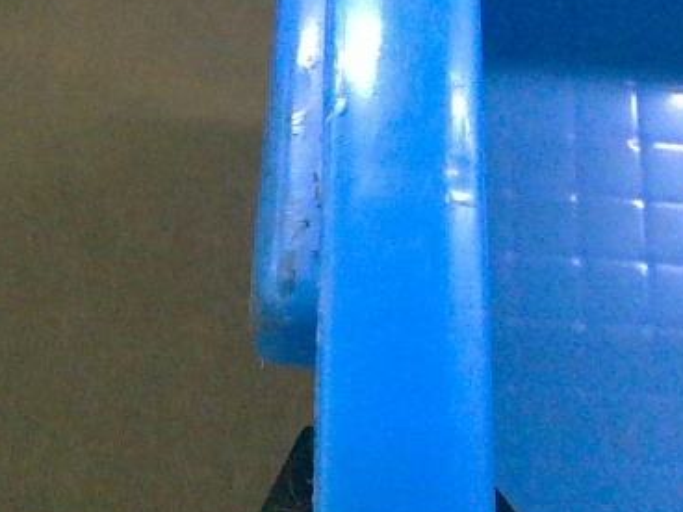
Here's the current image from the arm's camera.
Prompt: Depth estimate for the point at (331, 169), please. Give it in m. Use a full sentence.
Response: Looking through the camera, the point at (331, 169) is about 0.072m away.

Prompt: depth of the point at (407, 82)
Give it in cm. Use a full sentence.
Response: From the lens, the point at (407, 82) is about 7.5cm away.

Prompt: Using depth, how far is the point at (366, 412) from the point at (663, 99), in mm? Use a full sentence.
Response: From the point at (366, 412) to the point at (663, 99) it is 231mm.

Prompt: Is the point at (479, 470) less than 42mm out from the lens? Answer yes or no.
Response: no

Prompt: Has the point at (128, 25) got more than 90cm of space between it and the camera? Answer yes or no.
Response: no

